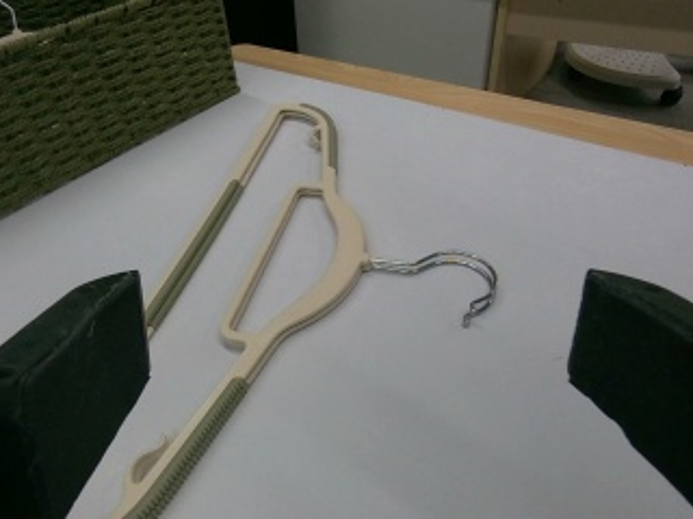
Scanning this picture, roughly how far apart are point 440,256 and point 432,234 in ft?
0.073

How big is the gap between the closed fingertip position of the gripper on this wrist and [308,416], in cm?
14.3

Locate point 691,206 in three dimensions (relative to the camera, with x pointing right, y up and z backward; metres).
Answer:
(0.232, 0.036, -0.331)

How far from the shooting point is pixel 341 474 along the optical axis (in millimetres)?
212

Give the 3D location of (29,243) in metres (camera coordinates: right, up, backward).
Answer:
(-0.249, 0.013, -0.351)

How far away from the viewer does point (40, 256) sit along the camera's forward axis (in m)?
0.339

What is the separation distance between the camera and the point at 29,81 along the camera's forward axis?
1.171ft

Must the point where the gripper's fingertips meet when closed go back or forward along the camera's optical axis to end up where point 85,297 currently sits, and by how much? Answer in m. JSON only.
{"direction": "back", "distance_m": 0.037}

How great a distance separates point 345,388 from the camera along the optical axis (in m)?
0.245

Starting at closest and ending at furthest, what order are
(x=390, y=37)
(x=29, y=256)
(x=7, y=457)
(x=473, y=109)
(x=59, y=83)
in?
(x=7, y=457), (x=29, y=256), (x=59, y=83), (x=473, y=109), (x=390, y=37)

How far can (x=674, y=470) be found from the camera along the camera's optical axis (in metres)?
0.076

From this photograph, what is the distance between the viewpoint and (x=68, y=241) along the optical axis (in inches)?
13.76

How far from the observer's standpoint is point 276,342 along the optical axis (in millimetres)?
265

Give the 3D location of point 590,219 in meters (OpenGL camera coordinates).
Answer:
(0.164, 0.027, -0.329)

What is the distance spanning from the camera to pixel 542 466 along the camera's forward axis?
211 millimetres

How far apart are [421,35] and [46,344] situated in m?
1.635

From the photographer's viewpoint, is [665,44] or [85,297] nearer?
[85,297]

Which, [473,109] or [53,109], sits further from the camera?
[473,109]

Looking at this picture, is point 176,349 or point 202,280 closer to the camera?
point 176,349

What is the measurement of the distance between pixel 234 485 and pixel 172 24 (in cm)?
41.1

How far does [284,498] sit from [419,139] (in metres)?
0.317

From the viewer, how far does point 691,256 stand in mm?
297

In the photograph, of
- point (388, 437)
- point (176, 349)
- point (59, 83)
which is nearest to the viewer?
point (388, 437)

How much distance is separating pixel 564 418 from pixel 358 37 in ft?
5.311

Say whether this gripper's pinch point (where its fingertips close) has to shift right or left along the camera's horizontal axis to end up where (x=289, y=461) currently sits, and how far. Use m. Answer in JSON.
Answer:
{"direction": "left", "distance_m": 0.028}

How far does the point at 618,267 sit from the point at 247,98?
1.296 ft

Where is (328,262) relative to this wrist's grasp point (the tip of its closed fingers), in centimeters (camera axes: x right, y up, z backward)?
(-1.4, 0.4, -20.2)
